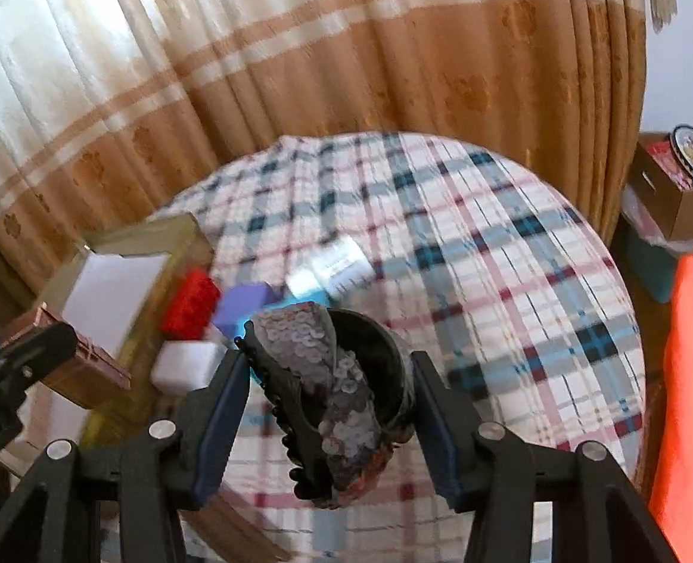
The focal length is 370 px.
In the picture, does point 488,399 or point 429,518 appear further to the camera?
point 488,399

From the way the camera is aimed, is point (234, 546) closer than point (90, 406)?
Yes

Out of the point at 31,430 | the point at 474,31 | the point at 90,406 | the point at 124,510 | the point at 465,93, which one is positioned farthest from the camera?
the point at 465,93

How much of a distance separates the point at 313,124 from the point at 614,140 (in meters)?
0.638

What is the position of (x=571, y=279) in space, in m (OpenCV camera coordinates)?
(0.147, 0.001, 0.207)

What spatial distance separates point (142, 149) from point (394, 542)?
734 mm

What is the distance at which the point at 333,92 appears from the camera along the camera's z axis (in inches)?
21.77

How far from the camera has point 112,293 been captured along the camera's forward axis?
0.343 m

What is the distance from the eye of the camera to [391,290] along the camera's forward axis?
0.259 meters

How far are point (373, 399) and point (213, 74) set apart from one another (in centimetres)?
62.9

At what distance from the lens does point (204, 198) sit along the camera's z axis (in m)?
0.437

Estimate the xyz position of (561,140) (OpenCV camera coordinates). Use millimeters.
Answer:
(448, -282, 619)

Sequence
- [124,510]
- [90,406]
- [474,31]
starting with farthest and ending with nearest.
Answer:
[474,31], [90,406], [124,510]

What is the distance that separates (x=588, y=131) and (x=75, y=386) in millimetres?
847

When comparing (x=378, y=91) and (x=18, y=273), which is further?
(x=18, y=273)

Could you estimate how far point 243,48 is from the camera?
497 mm

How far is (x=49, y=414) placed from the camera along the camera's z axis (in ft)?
0.780

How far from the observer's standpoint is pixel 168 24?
0.461 metres

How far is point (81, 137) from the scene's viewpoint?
1.995 feet

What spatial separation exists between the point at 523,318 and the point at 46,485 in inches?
9.09

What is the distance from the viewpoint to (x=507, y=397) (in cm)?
17.5

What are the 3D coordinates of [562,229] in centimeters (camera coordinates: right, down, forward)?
(16.2, -3.7, 23.7)

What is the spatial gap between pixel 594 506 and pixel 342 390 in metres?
0.074
